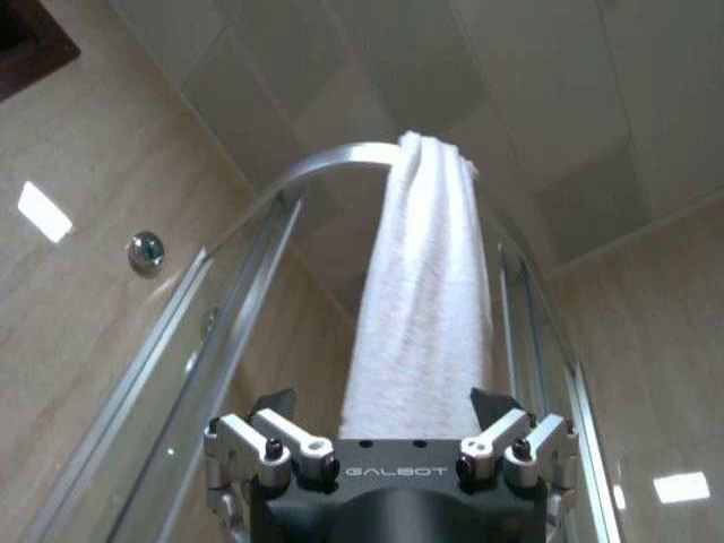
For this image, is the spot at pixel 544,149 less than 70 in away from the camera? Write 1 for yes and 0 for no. 1
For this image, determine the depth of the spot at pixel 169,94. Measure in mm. 1256
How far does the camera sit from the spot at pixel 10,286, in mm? 798
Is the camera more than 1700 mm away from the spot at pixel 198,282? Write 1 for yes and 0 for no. 0
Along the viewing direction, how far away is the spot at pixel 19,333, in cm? 78.7
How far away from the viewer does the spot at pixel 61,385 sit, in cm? 81.7
